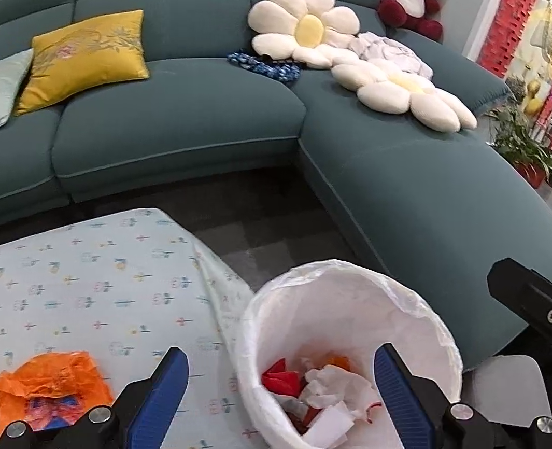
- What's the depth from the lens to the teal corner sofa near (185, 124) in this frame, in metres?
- 0.757 m
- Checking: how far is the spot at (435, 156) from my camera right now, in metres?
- 0.732 m
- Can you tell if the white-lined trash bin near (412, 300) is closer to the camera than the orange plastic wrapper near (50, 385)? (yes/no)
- no
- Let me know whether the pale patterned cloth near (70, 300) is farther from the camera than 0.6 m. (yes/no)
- no
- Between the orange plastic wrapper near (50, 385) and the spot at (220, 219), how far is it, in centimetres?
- 84.7 cm
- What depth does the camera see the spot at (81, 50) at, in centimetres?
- 72.8 cm
